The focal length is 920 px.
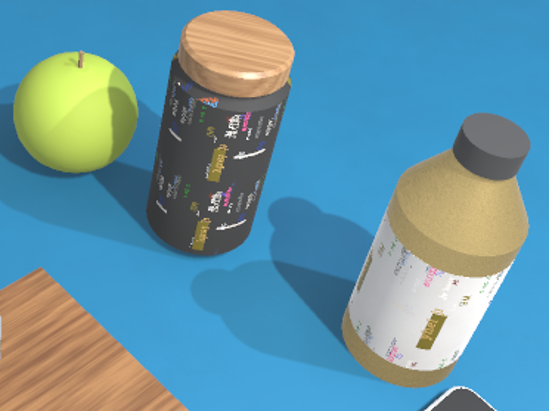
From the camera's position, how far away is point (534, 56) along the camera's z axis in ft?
2.434

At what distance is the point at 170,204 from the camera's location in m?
0.488

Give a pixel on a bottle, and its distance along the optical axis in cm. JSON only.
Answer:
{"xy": [440, 255], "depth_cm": 41.7}

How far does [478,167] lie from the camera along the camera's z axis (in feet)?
1.317

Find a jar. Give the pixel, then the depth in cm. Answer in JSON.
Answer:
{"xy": [219, 130], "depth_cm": 44.4}

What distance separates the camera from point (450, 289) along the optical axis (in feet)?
1.407
